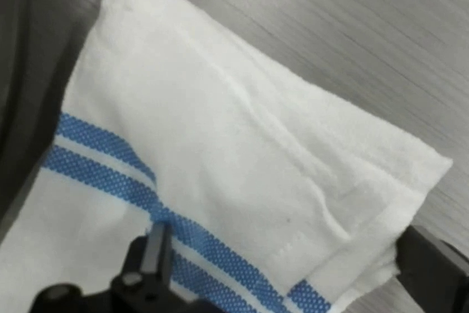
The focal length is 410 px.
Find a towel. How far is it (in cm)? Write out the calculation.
Location: (207, 145)
Edge pixels: (47, 154), (348, 303)
Apparent size = √((348 − 47)² + (303 − 154)²) = 336 px
Physical size ≈ 13.2 cm
Depth = focal length × physical size ÷ apparent size = 410 × 13.2 ÷ 336 = 16.1 cm
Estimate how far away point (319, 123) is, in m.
0.150
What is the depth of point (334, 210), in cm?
15.1
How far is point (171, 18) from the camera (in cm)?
15.0
